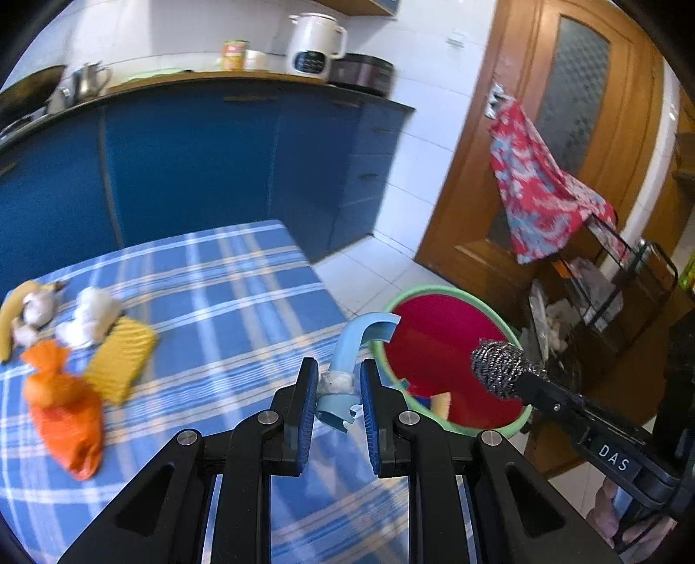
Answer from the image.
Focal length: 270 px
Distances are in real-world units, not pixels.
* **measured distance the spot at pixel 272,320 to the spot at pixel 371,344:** 11.6 centimeters
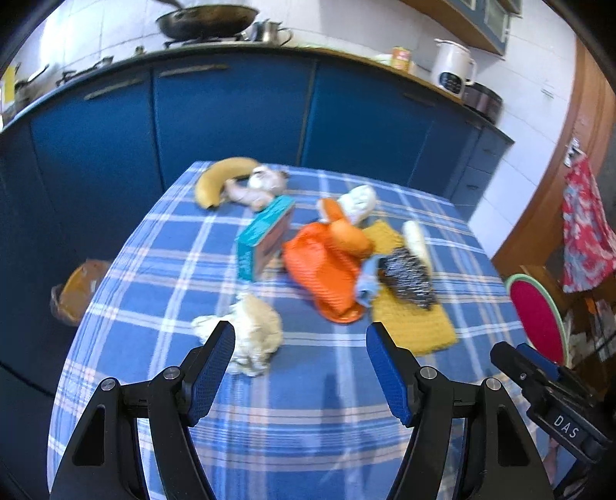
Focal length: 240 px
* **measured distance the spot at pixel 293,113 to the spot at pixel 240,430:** 62.3 centimeters
